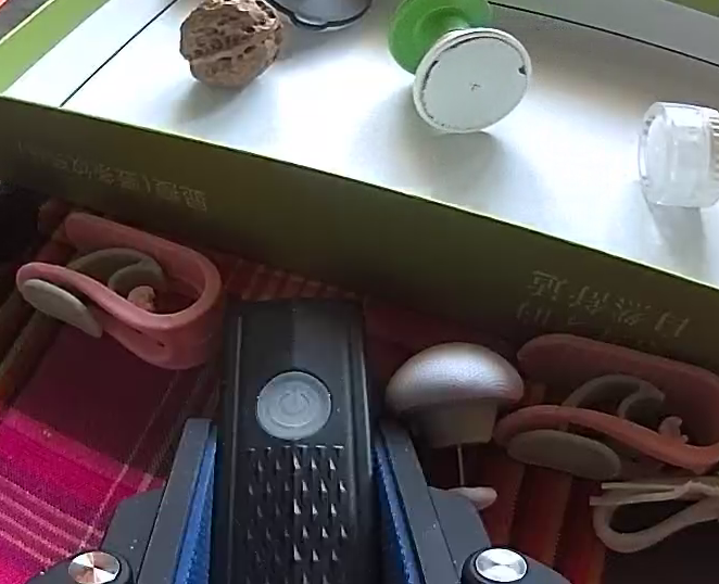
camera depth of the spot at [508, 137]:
18.4 centimetres
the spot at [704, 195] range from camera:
15.6 centimetres
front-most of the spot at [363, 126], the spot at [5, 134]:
The spot at [5, 134]
